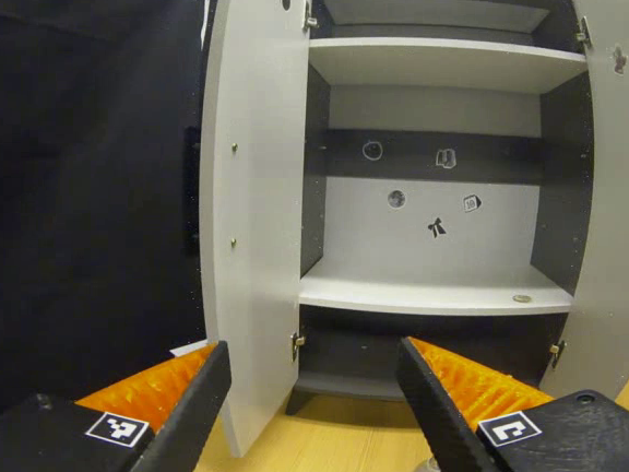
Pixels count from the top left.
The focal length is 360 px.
What distance is the spot at column 331, row 426 from the camera at? No need to be exact.
about 614 mm
Report the depth value at the grey cabinet @ column 437, row 121. No need to be exact.
about 669 mm
How far is the spot at column 547, row 14 away from the grey cabinet @ column 437, row 121? No need to be exact.
about 363 mm
The spot at column 432, row 202 is how far from the camera? No need to be exact.
about 719 mm
What distance is the spot at column 415, row 43 from the camera at? No need to be exact.
about 415 mm
does the spot at column 75, row 34 sit closer to the lens than the spot at column 626, row 168 does
Reply YES or NO.
NO
Can you tell how far the spot at column 547, row 14 is from the camera? No need to be exact.
about 426 mm
Report the depth value at the spot at column 510, row 288. No need to be exact.
about 556 mm
